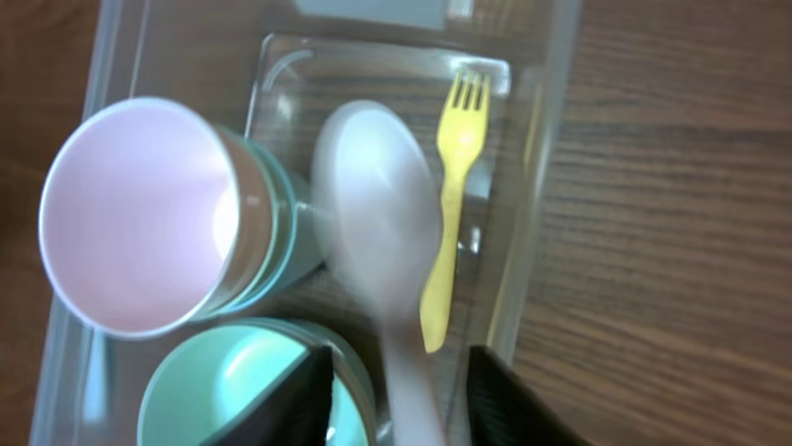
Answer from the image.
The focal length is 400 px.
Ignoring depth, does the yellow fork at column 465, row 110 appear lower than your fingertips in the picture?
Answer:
No.
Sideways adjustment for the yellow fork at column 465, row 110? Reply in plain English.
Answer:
The left-right offset of the yellow fork at column 465, row 110 with respect to the end effector is 0.039 m to the right.
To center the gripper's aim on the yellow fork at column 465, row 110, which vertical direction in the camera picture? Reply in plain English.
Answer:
In the camera picture, the jaws need to travel toward the yellow fork at column 465, row 110 by going up.
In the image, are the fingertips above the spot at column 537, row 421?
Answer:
Yes.
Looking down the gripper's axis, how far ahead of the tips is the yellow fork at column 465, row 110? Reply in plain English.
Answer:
The forward offset of the yellow fork at column 465, row 110 from the gripper's fingertips along the gripper's axis is 0.155 m.
